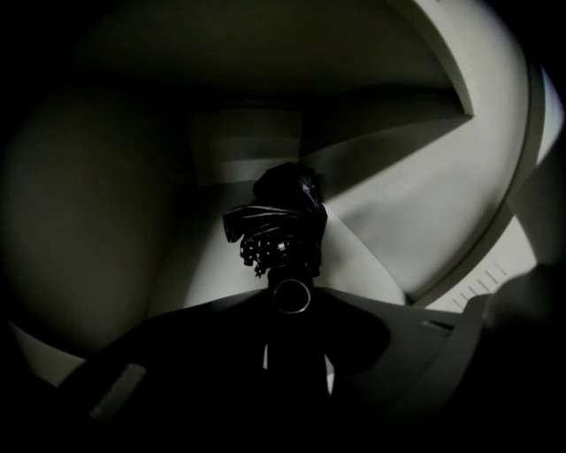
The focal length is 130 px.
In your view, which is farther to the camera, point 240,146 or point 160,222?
point 240,146

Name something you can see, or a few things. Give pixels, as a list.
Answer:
- folded black umbrella [279,217]

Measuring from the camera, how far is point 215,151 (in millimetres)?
290

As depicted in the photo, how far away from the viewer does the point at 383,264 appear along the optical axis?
155 millimetres

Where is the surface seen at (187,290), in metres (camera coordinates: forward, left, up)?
(0.115, 0.102, -0.069)

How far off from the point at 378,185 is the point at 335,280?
0.444ft

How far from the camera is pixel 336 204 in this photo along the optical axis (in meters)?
0.247

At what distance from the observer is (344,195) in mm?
222

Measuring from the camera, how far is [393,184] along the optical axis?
5.22 inches

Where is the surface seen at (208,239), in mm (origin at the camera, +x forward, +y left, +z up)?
(177, 110, -20)

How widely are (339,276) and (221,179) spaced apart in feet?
1.181

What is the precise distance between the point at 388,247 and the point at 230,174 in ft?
1.255

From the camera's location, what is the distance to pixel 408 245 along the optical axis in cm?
12.4

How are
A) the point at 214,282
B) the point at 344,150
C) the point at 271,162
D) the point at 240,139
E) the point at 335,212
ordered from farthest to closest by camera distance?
the point at 271,162 > the point at 240,139 > the point at 335,212 > the point at 344,150 > the point at 214,282

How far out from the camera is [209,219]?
213mm

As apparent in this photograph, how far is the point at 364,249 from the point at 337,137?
0.648 ft

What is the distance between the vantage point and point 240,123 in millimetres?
268

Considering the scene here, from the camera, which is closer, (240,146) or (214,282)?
(214,282)
